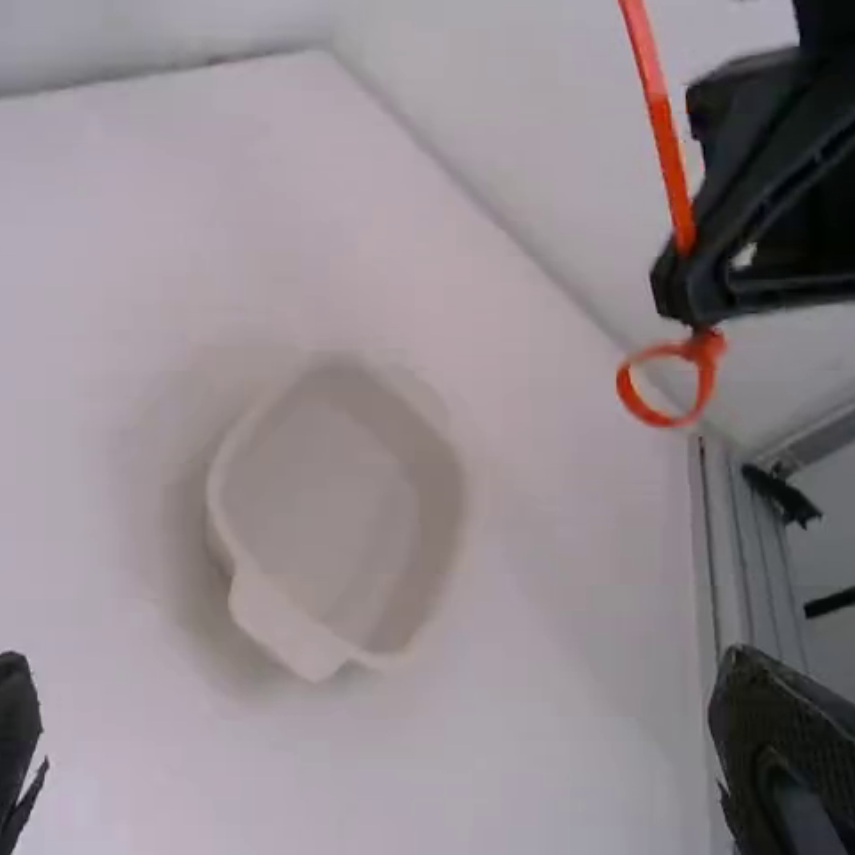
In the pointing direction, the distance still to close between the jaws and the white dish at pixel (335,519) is 10.8 inches.
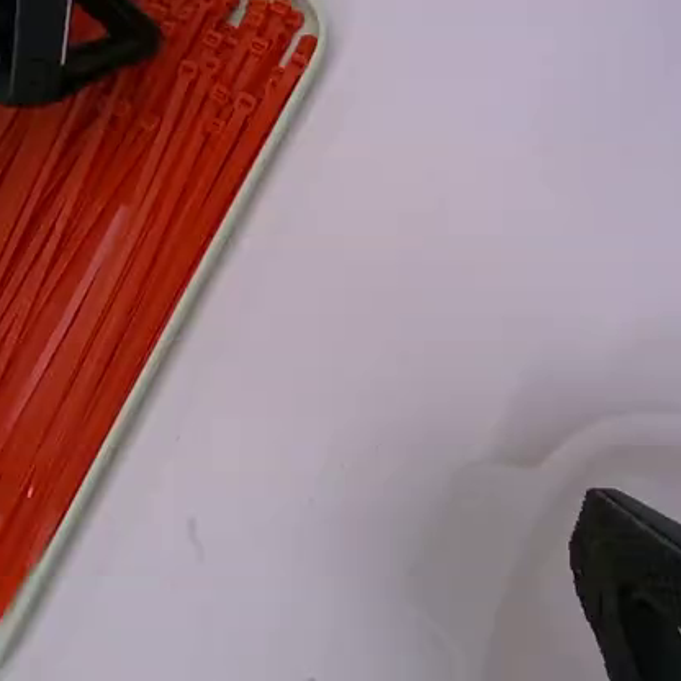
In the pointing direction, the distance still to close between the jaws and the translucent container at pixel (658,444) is 3.8 inches.
